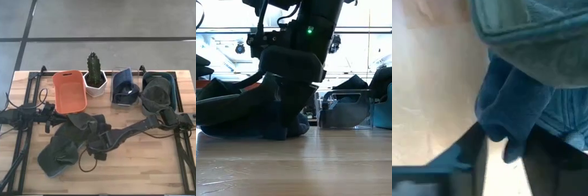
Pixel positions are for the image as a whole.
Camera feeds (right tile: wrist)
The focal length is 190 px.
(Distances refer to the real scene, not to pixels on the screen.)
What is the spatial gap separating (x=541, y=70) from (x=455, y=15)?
79 millimetres

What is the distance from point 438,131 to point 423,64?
45 mm

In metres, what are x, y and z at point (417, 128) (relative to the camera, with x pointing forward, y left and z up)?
(0.121, 0.047, -0.020)

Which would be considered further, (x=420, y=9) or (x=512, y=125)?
(x=420, y=9)

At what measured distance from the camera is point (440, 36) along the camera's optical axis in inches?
4.78

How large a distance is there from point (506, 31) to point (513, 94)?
0.083 feet

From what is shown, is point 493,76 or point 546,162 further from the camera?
point 493,76

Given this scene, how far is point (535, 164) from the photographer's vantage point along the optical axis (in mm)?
79

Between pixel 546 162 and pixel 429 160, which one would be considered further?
pixel 429 160

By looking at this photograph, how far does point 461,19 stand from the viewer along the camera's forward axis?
124 mm

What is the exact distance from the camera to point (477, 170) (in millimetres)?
61

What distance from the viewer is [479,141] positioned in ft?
0.242

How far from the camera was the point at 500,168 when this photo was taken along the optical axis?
134 millimetres

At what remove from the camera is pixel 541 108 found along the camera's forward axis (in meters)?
0.078

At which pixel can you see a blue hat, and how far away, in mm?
(575, 116), 113 mm

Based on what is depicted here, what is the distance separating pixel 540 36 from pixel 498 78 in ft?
0.104

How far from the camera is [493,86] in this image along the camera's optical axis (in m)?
0.091

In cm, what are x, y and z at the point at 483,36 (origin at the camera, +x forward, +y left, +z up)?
(7.1, 0.2, 2.4)
